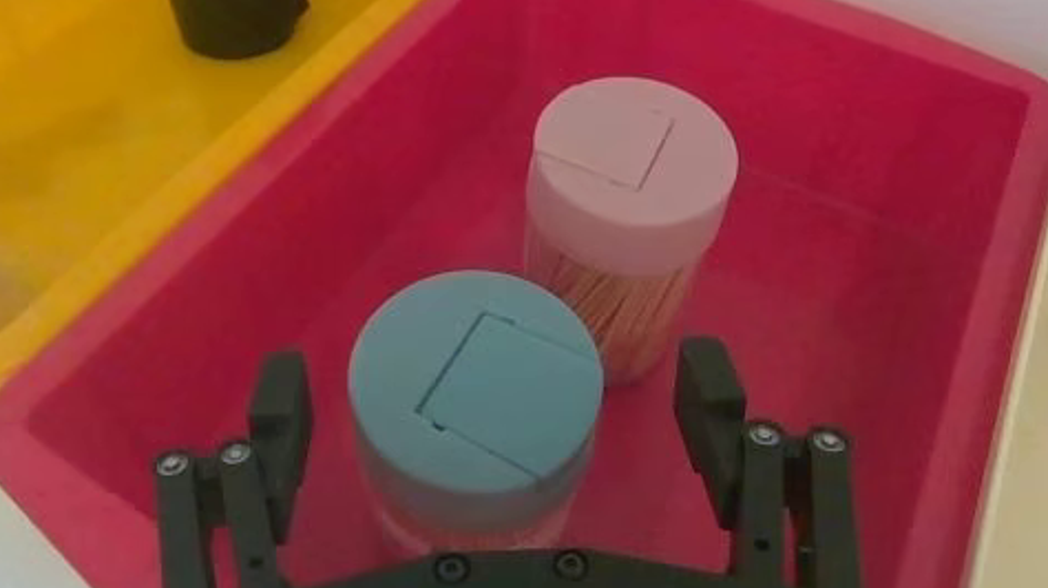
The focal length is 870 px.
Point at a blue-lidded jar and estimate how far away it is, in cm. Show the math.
Position in the image: (476, 370)
Edge pixels: (355, 417), (600, 404)
Span in the image = sqrt((600 - 355)^2 + (417 - 404)^2) = 245 px
True span: about 4.6 cm
Distance = focal length * true span / span in the image = 870 * 4.6 / 245 = 16.3 cm
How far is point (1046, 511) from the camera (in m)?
0.233
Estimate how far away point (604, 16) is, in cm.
30.1
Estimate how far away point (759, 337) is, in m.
0.268
